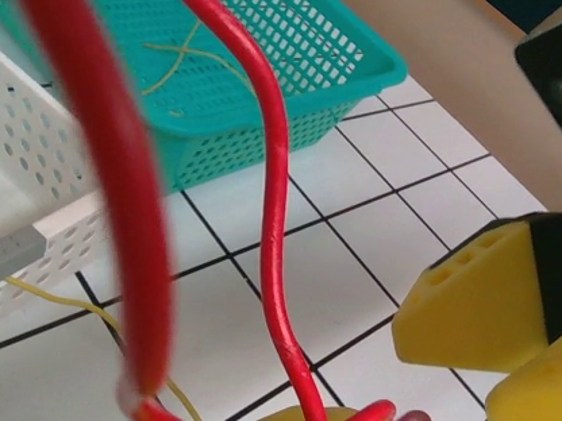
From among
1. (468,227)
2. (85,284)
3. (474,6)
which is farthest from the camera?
(474,6)

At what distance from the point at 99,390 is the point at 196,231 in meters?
0.135

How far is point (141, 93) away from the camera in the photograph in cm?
46.6

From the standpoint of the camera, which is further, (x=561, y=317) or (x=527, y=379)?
(x=561, y=317)

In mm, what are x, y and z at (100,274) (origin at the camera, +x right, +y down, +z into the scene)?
(-113, 41, 340)

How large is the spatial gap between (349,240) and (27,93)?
0.837 ft

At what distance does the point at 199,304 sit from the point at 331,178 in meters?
0.193

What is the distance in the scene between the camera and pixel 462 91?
0.704 meters

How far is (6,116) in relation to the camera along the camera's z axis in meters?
0.339

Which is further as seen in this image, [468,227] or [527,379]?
[468,227]

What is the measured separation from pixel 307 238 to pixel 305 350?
10.1cm

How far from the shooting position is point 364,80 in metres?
0.408

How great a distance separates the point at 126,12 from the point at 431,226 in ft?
1.189

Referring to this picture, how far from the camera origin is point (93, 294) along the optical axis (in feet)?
1.079

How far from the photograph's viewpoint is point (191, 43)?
545 mm

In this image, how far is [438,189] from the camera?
542 millimetres

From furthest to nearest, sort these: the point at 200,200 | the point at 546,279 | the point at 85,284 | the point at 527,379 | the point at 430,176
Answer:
the point at 430,176, the point at 200,200, the point at 85,284, the point at 546,279, the point at 527,379

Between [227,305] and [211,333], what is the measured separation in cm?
2.5

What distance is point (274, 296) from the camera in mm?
68

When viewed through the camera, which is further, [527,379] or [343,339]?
[343,339]

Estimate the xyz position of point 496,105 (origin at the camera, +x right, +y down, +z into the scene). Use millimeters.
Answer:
(276, -134, 677)

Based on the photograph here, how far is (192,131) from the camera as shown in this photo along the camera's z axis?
0.985 ft

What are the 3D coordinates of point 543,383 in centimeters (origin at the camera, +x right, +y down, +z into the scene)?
(5.4, 3.5, 10.4)
